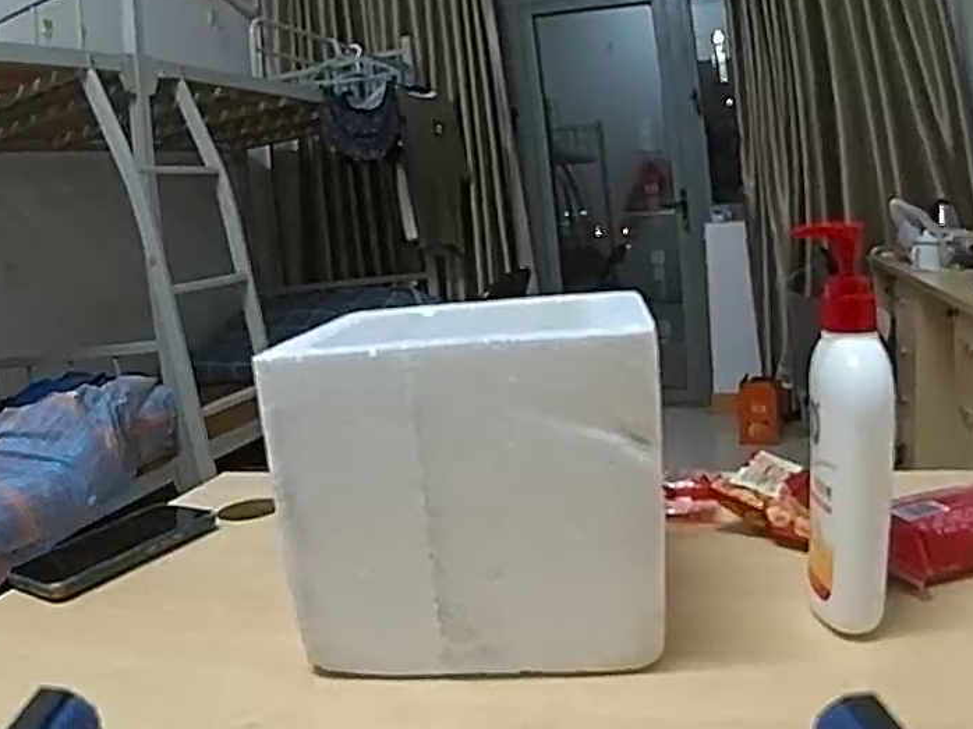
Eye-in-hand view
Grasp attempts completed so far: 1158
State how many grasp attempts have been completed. 1158 grasp attempts
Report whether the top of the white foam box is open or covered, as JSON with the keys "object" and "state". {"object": "white foam box", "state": "open"}
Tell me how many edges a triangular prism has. A triangular prism has nine edges.
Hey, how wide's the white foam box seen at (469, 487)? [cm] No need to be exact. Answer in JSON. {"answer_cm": 17}
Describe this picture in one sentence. A white foam box stands on a light wooden table with a phone, a pump bottle and some red packets around it, in a room with a bunk bed and striped curtains.
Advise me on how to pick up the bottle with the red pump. Grip it gently around the body and keep it upright, without pressing down on the pump.
